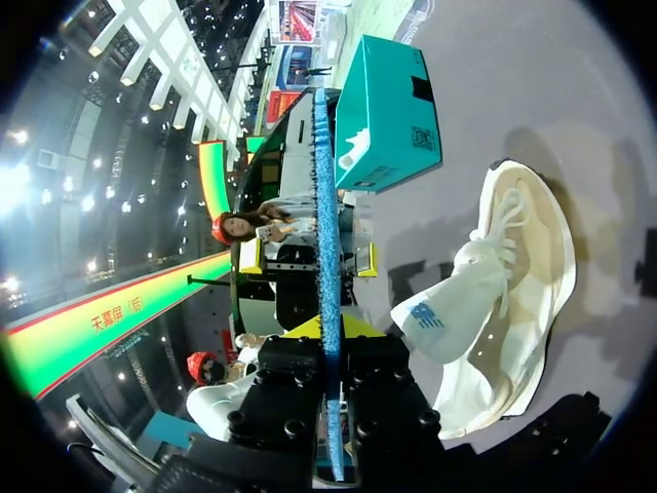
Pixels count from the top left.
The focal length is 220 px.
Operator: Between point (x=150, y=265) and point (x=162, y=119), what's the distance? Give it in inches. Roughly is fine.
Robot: 157 in
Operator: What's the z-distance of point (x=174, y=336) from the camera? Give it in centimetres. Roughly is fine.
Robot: 452 cm
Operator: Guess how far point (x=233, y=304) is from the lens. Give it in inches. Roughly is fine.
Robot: 101 in
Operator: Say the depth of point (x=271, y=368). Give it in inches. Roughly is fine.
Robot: 3 in
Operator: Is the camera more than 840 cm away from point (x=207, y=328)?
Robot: No
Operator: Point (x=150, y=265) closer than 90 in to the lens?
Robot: No
